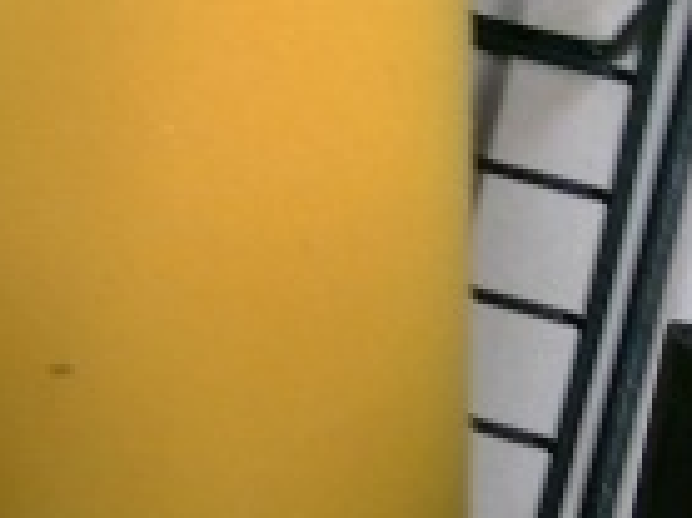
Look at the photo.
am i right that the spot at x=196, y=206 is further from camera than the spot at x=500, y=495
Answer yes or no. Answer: no
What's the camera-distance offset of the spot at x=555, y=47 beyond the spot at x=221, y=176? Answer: 78 mm more distance.
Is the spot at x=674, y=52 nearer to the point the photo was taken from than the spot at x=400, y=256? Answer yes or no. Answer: no
